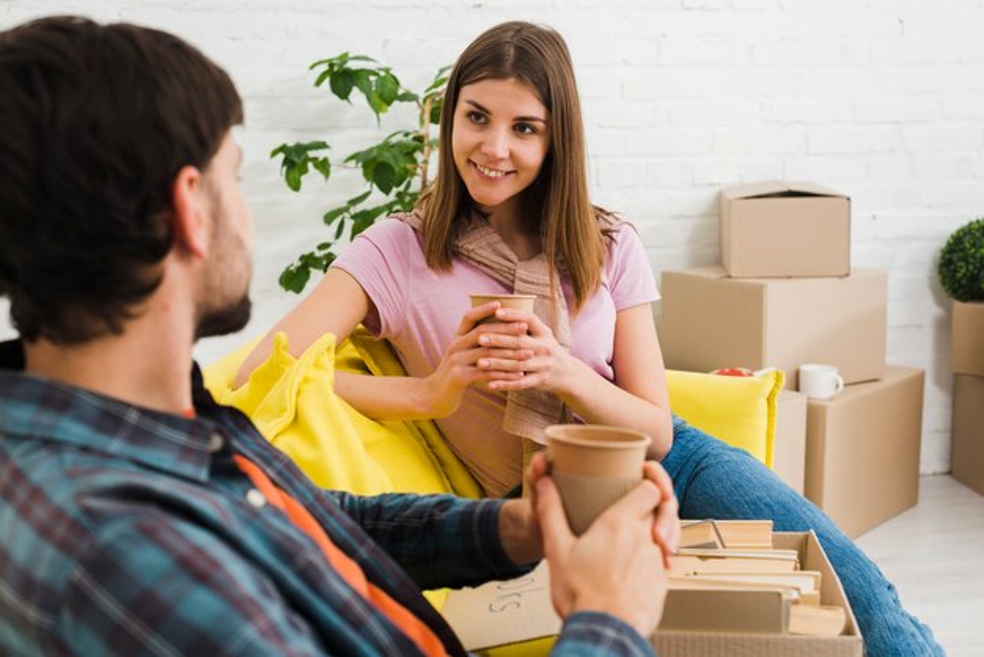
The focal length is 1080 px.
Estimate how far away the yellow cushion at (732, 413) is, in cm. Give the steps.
Endpoints: (667, 382), (784, 382)
Physical size ~ 25.7 cm
Apparent size = 784 - 667 = 117 px
Distance from the camera = focal length * physical size / apparent size = 1080 * 25.7 / 117 = 237.2 cm
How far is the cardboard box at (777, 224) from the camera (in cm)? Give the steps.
Endpoints: (719, 229), (851, 229)
Physical size ~ 39.1 cm
Apparent size = 851 - 719 = 132 px
Distance from the camera = focal length * physical size / apparent size = 1080 * 39.1 / 132 = 319.9 cm
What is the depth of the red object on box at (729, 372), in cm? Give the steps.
Endpoints: (713, 370), (753, 373)
Physical size ~ 10.1 cm
Apparent size = sqrt((753 - 713)**2 + (373 - 370)**2) = 40 px
Distance from the camera = focal length * physical size / apparent size = 1080 * 10.1 / 40 = 272.7 cm
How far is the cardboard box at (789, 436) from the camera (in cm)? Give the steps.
Endpoints: (791, 390), (788, 485)
Physical size ~ 27.0 cm
Apparent size = sqrt((791 - 788)**2 + (485 - 390)**2) = 95 px
Distance from the camera = focal length * physical size / apparent size = 1080 * 27.0 / 95 = 306.9 cm
